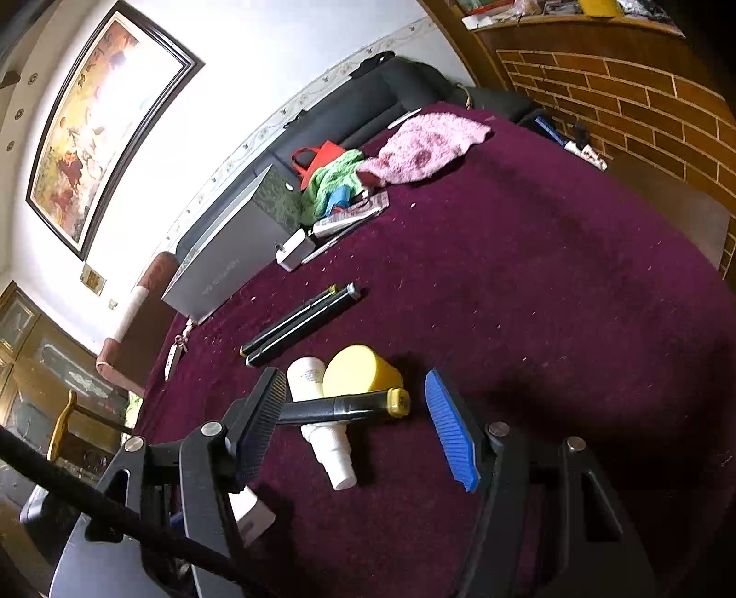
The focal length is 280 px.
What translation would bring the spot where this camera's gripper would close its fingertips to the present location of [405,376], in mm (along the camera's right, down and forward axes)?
(32, 11, 45)

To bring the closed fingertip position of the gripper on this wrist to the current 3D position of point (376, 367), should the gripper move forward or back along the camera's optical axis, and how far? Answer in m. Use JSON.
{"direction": "forward", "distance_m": 0.025}

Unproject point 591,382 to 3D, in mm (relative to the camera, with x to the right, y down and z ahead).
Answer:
(115, 39, 97)

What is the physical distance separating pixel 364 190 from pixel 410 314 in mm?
233

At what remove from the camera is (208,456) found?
0.201ft

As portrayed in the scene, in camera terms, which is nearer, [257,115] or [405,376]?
[405,376]

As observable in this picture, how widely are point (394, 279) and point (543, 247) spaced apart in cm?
12.3

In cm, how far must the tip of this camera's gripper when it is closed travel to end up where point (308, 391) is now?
6.4

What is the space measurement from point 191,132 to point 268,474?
176.1cm

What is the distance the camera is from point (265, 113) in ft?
4.102

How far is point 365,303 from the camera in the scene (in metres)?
0.240

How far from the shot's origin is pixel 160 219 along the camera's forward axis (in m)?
1.551

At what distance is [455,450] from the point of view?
0.253 ft

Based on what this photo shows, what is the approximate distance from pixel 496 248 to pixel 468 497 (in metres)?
0.162

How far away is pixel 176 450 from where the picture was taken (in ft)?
0.217

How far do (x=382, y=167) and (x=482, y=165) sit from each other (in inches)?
4.48

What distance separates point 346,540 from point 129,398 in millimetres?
3058

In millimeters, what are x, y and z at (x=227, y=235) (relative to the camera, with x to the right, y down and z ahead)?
(-185, -97, 380)

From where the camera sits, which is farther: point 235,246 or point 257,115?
point 257,115

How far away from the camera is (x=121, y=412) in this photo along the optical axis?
222.2cm

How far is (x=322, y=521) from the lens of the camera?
141 millimetres

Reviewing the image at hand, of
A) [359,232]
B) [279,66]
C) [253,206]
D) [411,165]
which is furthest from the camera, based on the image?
[279,66]

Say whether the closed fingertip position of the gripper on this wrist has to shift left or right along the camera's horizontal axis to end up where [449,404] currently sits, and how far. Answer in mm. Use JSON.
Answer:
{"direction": "right", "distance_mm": 33}

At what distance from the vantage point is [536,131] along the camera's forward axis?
0.670 m

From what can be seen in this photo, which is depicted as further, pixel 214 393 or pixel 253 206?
pixel 253 206

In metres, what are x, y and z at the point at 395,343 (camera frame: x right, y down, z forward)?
(0.029, 0.029, 0.195)

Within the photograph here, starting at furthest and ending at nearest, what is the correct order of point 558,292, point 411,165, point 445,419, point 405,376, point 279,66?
point 279,66
point 411,165
point 405,376
point 558,292
point 445,419
